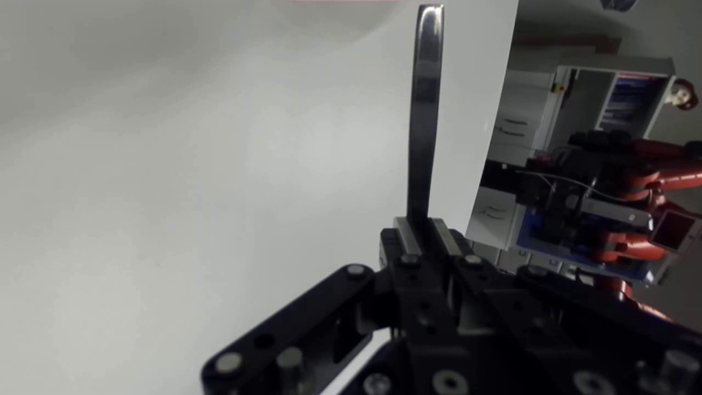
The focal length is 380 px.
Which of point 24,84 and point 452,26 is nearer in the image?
point 24,84

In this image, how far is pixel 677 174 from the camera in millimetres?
1900

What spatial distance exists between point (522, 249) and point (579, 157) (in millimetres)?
950

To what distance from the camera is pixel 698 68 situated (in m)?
2.674

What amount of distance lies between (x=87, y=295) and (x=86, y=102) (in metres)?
0.066

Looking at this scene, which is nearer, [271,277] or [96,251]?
[96,251]

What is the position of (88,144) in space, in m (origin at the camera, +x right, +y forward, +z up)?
(-0.081, 0.119, 0.017)

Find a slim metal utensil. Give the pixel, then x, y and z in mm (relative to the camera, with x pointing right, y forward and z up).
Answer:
(426,104), at (32, 149, 37)

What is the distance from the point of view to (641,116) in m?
2.694

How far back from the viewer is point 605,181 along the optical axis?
2023mm

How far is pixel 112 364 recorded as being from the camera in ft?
0.478

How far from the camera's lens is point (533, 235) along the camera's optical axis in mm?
2711

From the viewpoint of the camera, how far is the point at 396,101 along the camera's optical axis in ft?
1.046

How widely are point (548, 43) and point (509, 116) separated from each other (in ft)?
3.021

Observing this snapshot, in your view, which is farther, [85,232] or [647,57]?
[647,57]

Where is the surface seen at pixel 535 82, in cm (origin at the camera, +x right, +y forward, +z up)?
(134.6, 266.6, 81.3)

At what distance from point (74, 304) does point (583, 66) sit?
335.4cm

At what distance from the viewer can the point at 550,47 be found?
9.877 feet
